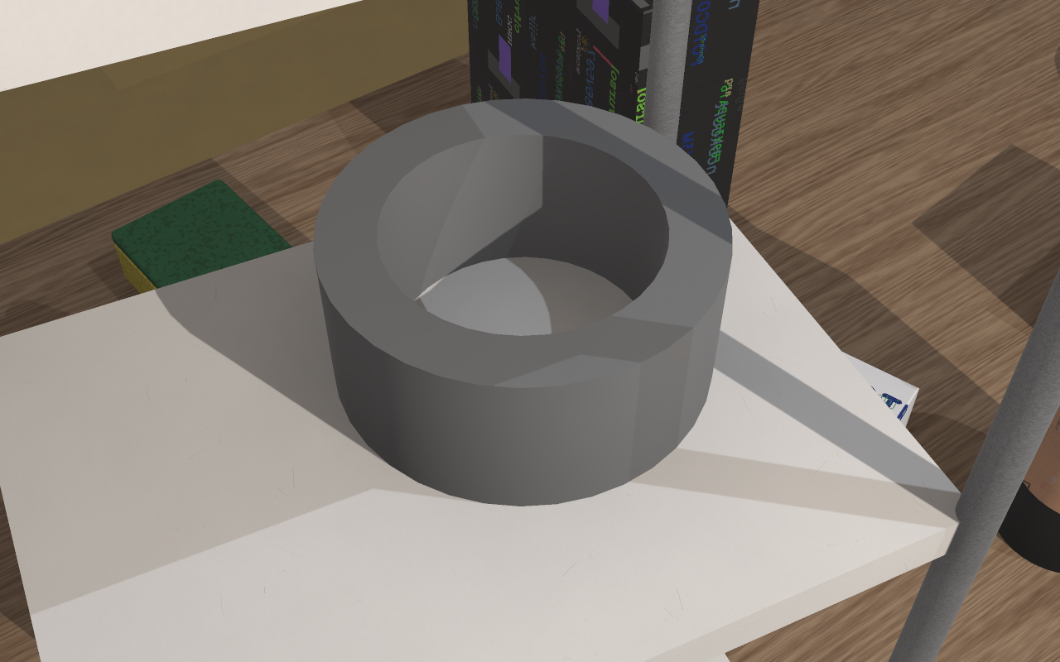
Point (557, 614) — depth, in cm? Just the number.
31.1

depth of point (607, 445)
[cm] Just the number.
32.0

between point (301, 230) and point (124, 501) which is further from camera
point (301, 230)

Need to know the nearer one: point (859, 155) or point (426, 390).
point (426, 390)

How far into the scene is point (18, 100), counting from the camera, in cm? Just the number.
179.5

